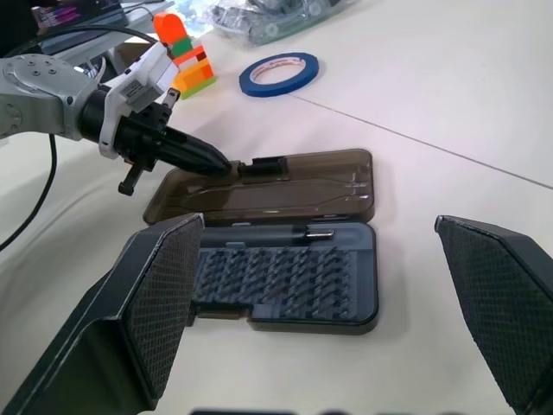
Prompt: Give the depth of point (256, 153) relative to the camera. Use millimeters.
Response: 364 millimeters

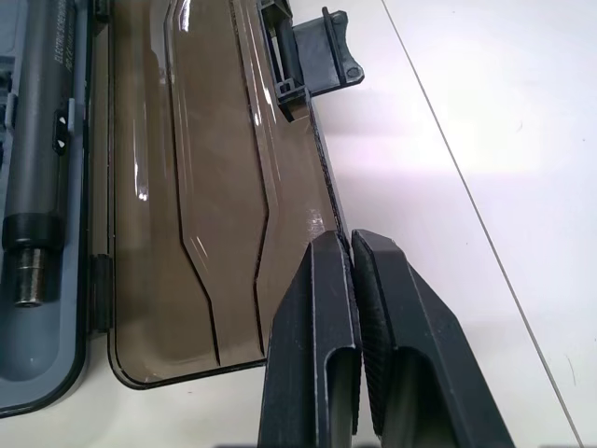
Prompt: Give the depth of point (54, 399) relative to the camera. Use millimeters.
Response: 120 millimeters

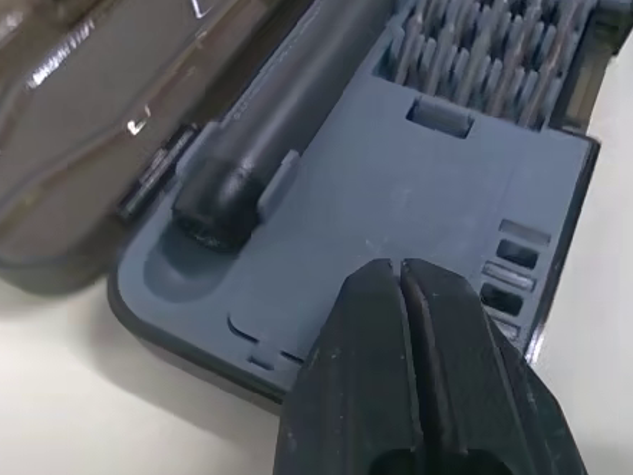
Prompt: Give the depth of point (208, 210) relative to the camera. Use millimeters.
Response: 105 millimeters

